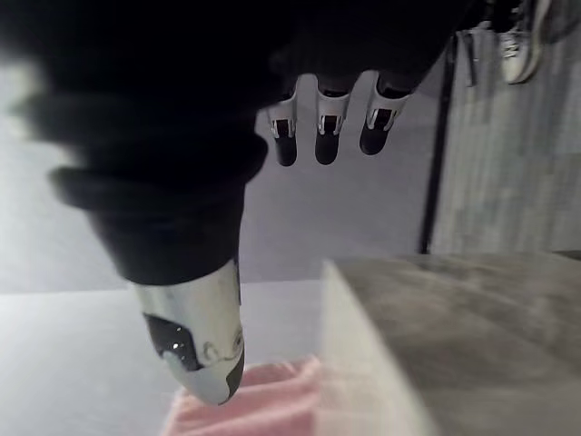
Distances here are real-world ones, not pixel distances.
straight-line distance pixel (145, 135) to pixel (172, 194): 1.2 cm
pixel (533, 360) camera distance: 10.1 cm
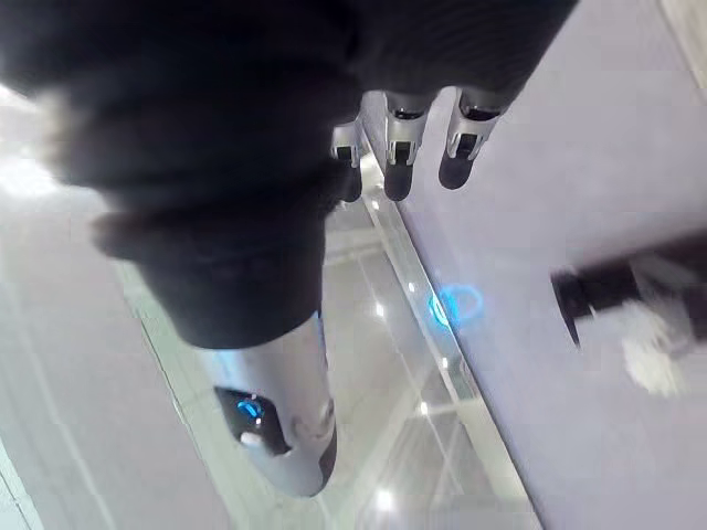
straight-line distance pixel (159, 50) to pixel (625, 242): 45.6 cm
pixel (625, 242) camera distance: 35.9 cm
